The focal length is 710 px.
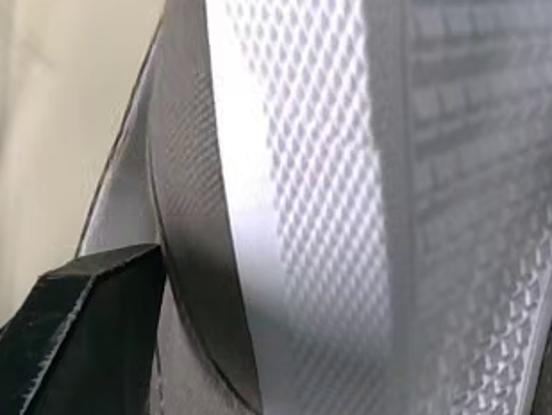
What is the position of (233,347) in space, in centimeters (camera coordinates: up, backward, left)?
(-1.9, -9.5, 0.6)

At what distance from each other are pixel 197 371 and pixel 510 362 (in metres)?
0.04

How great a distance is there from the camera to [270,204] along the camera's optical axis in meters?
0.08

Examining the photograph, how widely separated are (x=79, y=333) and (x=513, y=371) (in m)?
0.06

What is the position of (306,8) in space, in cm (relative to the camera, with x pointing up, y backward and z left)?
(1.9, -6.8, -0.3)

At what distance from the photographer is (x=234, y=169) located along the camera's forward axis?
78 mm

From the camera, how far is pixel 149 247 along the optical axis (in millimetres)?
99

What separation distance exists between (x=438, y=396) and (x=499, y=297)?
1.4cm

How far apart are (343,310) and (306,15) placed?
3.0 centimetres

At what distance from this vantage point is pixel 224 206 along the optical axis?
89 millimetres

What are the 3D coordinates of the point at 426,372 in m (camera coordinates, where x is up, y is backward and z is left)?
(-0.019, -0.079, -0.017)

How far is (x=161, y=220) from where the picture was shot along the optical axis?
104 mm

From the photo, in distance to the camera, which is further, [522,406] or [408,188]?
[522,406]

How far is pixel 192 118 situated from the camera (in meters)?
0.09

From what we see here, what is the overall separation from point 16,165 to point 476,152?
20.9 cm

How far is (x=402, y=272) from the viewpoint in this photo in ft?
0.24

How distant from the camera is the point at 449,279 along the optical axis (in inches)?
3.03

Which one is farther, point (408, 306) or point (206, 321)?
point (206, 321)

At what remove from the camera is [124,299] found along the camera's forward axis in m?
0.09

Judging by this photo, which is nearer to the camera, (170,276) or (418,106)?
(418,106)
